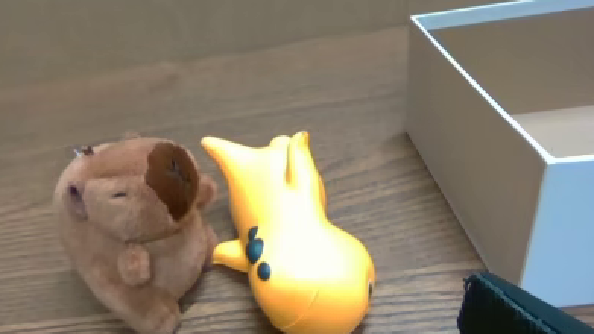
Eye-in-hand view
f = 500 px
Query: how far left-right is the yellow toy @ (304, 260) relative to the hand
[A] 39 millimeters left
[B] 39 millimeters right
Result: B
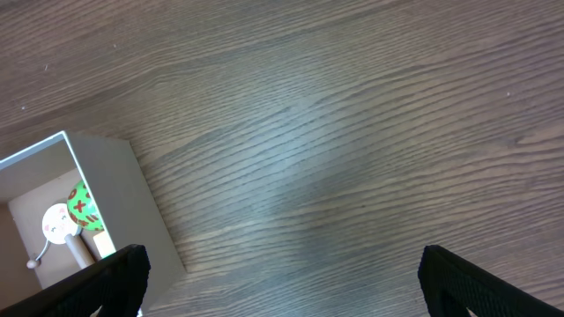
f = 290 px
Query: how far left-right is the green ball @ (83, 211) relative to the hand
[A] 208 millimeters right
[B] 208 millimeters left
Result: B
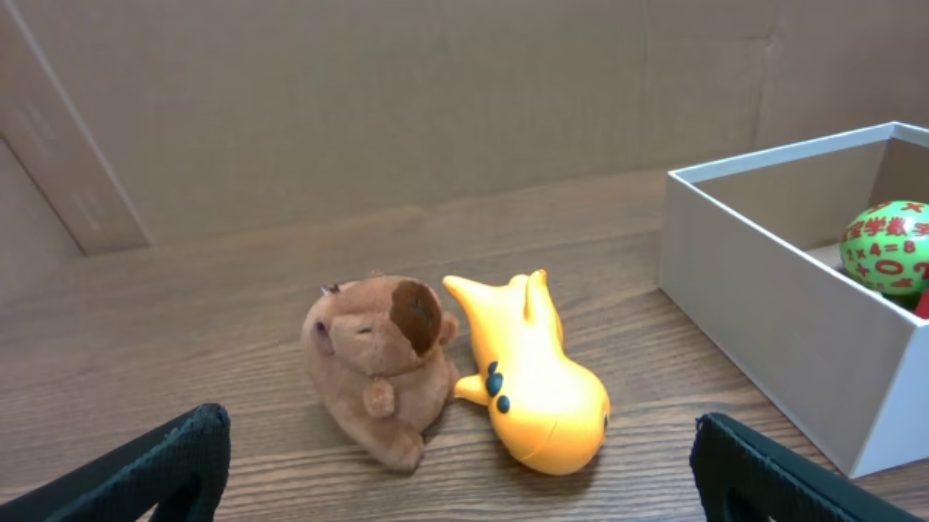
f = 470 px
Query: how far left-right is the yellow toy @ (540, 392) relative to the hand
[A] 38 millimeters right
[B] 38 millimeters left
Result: A
